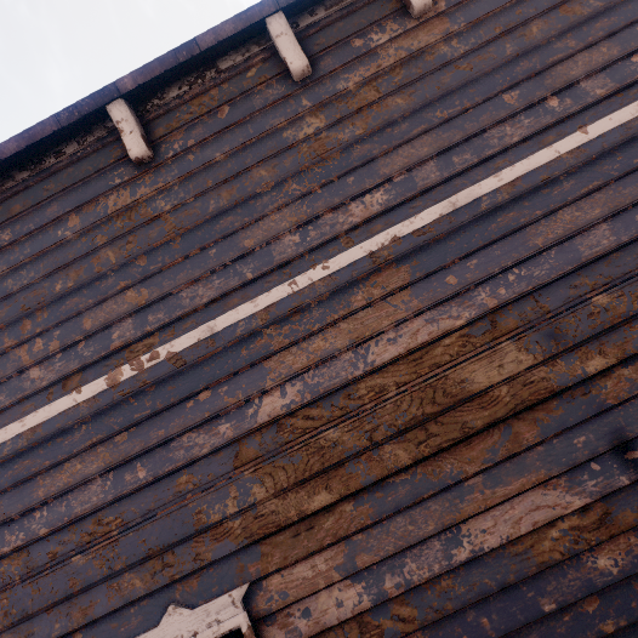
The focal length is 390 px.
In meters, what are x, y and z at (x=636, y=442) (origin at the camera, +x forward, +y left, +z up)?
(2.38, -1.98, -0.76)

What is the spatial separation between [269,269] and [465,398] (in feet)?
5.41

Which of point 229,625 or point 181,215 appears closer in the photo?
point 229,625

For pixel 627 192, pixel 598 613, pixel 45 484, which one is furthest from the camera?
pixel 45 484

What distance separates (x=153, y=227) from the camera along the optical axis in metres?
3.15

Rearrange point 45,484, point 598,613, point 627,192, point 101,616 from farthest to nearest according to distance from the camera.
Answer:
point 45,484 → point 101,616 → point 627,192 → point 598,613

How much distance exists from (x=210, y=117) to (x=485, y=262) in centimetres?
251

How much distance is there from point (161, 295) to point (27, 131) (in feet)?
5.80

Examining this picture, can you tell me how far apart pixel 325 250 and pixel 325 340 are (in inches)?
26.4

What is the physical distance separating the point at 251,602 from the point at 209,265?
2.33 meters

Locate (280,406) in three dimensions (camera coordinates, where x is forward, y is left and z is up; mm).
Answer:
(2781, 262, -608)

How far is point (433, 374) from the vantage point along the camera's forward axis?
8.66 ft

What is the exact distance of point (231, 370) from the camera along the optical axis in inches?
113

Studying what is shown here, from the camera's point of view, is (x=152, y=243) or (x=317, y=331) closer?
(x=317, y=331)

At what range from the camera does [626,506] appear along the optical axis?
2343 millimetres

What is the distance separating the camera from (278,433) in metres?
2.77

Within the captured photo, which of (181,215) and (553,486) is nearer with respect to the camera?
(553,486)

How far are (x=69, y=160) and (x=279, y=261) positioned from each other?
2.11m

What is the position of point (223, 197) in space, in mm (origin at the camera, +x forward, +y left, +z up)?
(3074, 752, 980)

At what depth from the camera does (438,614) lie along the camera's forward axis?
96.4 inches

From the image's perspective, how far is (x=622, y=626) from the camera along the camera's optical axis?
89.4 inches

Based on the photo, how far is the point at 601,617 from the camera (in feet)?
7.55

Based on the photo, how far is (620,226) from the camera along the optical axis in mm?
2536
